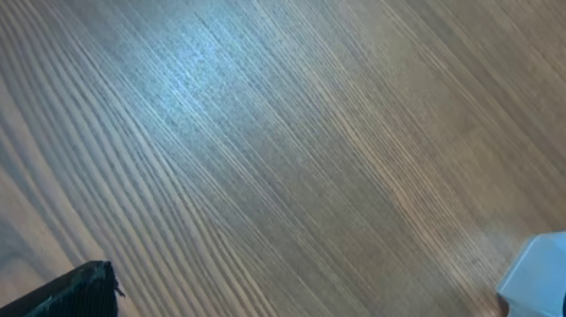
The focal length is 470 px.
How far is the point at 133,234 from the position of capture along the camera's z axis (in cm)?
35.8

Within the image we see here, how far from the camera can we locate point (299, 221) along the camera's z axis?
0.365m

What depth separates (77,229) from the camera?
0.356m

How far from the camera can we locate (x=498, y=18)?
0.398 metres

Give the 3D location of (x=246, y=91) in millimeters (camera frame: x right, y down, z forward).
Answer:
(-28, -53, 375)

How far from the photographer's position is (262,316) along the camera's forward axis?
14.00 inches

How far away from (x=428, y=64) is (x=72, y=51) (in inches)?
11.15

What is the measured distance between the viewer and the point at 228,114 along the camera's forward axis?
14.65 inches

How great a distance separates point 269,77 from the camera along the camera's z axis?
37.8 cm

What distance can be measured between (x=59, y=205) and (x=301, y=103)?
0.189 metres

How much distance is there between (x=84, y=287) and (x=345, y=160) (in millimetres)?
296

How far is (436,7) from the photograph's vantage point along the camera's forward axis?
1.298 feet

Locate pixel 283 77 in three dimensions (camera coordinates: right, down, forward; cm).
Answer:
(0.1, -6.6, 37.9)

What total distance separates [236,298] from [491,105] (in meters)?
0.262

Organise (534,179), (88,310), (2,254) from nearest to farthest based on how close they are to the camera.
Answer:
1. (88,310)
2. (2,254)
3. (534,179)

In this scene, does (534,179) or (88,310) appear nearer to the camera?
(88,310)

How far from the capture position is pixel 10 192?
1.170 feet

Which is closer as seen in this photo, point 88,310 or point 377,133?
point 88,310

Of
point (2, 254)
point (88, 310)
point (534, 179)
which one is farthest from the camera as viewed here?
point (534, 179)

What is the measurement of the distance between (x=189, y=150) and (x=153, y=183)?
1.37 inches

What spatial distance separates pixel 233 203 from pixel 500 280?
0.730ft

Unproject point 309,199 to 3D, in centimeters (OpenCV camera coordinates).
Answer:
(2.2, 3.1, 36.8)

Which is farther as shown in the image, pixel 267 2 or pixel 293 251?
pixel 267 2
